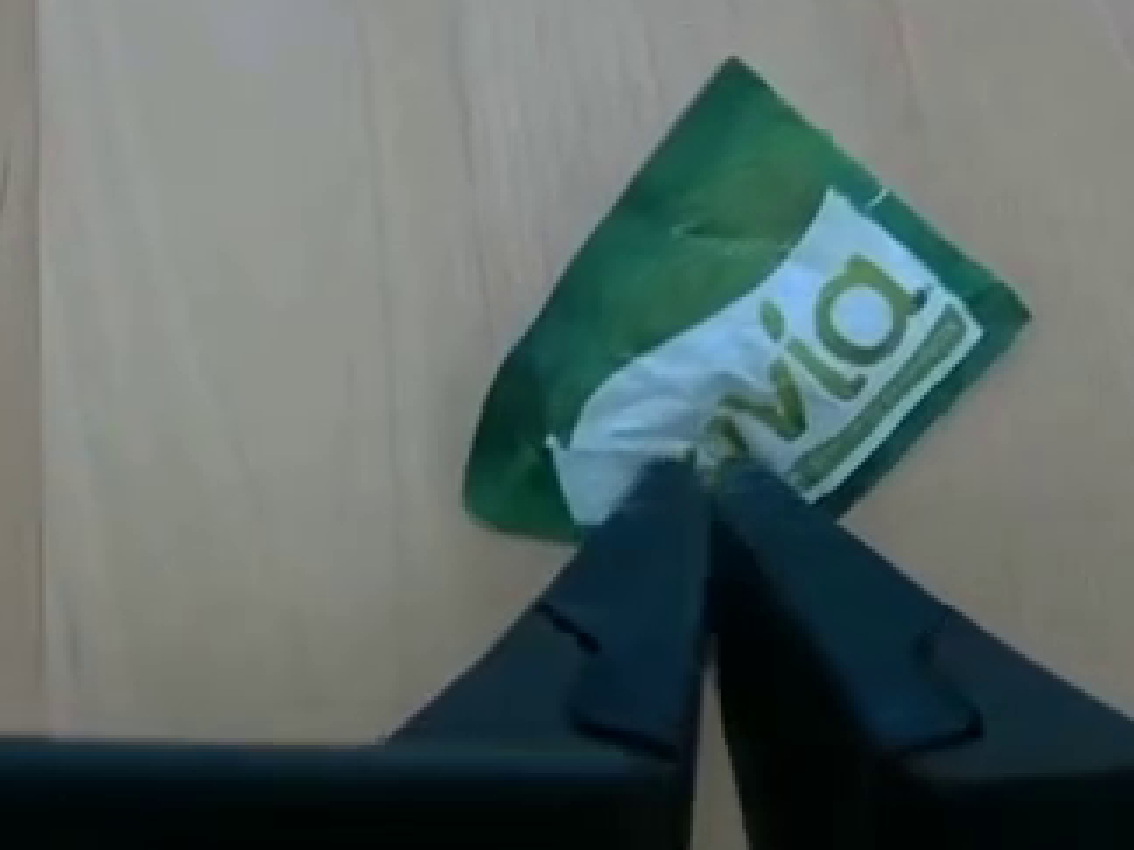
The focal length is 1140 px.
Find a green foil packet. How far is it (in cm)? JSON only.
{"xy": [789, 257], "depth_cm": 11.3}
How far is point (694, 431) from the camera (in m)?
0.11
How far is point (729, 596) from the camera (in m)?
0.09
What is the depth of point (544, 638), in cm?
7.0
